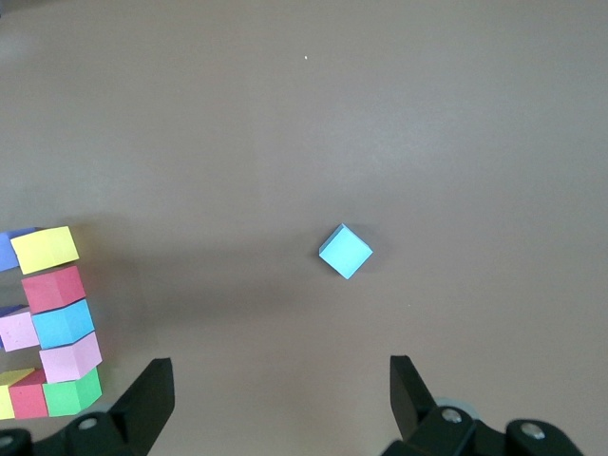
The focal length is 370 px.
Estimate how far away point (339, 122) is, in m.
0.60
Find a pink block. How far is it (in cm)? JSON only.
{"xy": [58, 289], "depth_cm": 61.6}
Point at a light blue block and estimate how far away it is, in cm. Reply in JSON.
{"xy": [345, 252], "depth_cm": 57.2}
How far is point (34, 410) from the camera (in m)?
0.63
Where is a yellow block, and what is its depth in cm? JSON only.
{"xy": [45, 249], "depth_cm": 59.2}
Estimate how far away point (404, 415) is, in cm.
14.1
